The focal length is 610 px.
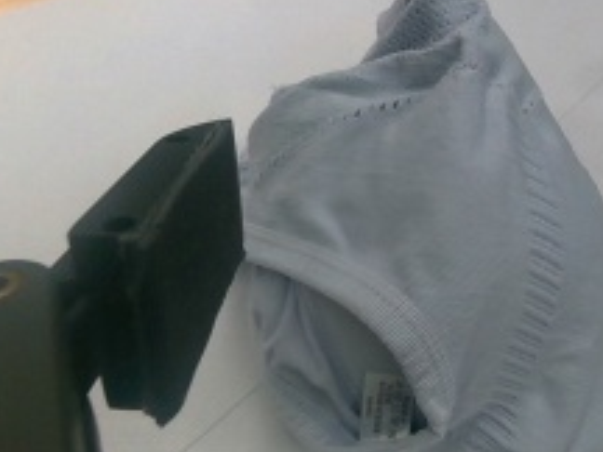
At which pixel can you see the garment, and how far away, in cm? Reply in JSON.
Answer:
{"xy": [464, 163], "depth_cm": 18.7}

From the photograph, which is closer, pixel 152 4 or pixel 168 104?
pixel 168 104

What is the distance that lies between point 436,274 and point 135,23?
1.027 ft

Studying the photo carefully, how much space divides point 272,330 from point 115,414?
0.077 m

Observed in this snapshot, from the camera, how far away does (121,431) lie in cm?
25.0

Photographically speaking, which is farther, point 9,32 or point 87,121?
point 9,32

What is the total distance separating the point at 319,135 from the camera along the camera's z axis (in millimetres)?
221

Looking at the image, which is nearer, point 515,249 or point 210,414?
point 515,249

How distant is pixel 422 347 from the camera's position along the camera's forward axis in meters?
0.180

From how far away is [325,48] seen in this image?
41.4 centimetres

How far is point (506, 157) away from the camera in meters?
0.191

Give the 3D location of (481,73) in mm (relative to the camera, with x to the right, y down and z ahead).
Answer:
(61, -51, 197)

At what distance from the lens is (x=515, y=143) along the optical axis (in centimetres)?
19.6

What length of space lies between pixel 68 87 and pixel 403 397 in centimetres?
27.4

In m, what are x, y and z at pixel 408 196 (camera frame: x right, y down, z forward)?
(0.035, -0.009, 0.193)

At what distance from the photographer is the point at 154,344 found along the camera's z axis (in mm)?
84

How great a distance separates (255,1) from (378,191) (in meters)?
0.291

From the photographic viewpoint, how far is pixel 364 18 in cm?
44.0
